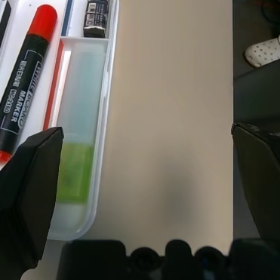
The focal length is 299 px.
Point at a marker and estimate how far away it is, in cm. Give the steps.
Pixel: (23, 87)
Endpoints: (9, 79), (35, 89)
Apparent size = √((35 - 9)² + (89 - 79)²) = 28 px
Actual size ≈ 1.9 cm
Depth = focal length × actual size / apparent size = 299 × 1.9 / 28 = 20.3 cm
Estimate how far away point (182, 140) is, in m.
0.20
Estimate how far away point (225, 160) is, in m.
0.20
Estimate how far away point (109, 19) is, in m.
0.24
